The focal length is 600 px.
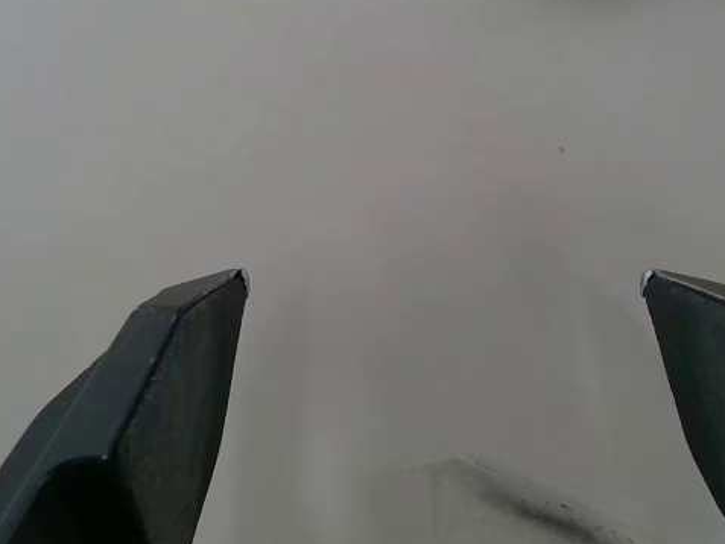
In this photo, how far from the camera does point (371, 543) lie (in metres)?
0.13

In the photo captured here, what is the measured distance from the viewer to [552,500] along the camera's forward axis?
0.12 m

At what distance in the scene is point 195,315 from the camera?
0.262 ft

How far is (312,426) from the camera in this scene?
13.7cm

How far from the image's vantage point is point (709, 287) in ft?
0.27

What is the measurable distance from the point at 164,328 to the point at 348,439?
0.07 meters

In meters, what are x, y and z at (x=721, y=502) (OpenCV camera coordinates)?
(0.047, 0.030, 0.076)

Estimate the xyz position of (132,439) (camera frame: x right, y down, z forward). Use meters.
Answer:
(-0.023, 0.017, 0.063)

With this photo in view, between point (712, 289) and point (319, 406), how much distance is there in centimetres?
8.6

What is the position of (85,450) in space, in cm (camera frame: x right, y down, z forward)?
(-2.7, 1.7, 6.0)

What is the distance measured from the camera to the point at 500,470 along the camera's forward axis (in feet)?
0.42

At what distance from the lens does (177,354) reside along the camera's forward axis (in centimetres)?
7.3

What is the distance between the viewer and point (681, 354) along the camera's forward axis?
0.09m

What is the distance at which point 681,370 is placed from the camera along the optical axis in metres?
0.09

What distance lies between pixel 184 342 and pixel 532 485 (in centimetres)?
8.5

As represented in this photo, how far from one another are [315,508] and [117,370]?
0.252ft
